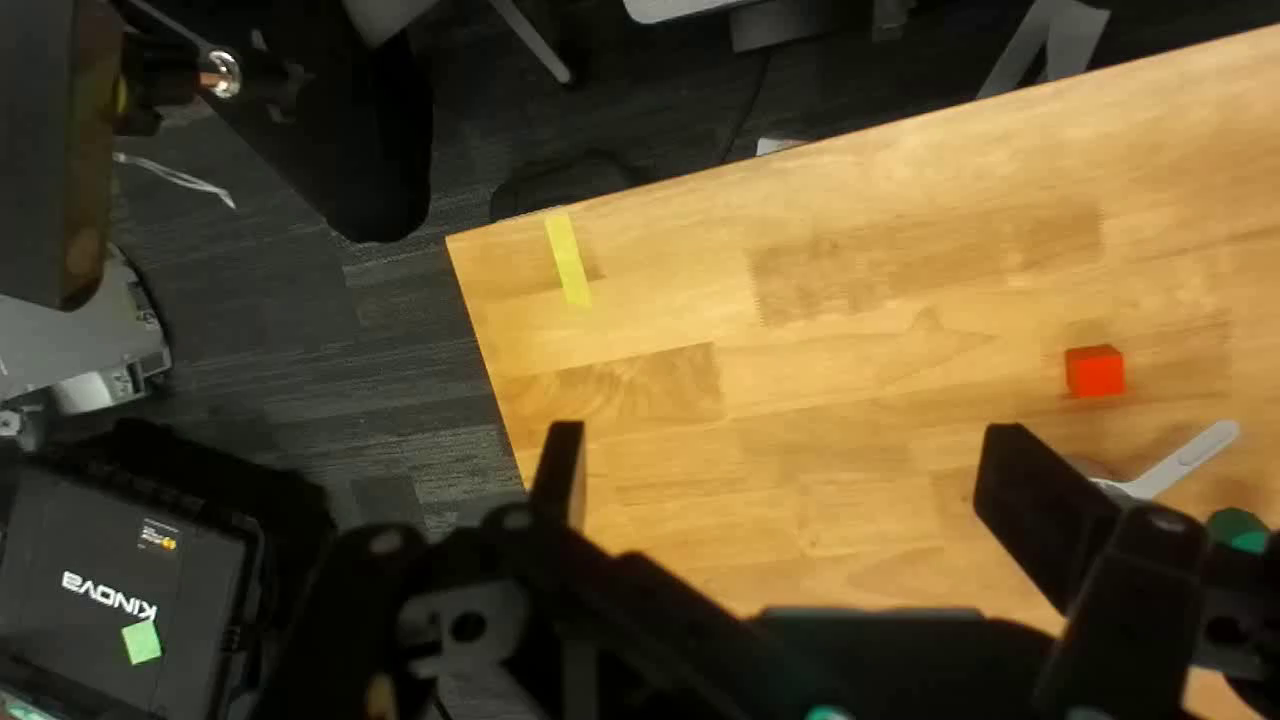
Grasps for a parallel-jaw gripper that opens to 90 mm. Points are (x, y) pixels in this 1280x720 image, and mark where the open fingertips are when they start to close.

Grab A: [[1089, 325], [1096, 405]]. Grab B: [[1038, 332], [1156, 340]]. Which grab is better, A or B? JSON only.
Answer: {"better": "A", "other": "slips"}

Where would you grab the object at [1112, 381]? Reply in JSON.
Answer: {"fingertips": [[1051, 372], [1128, 360]]}

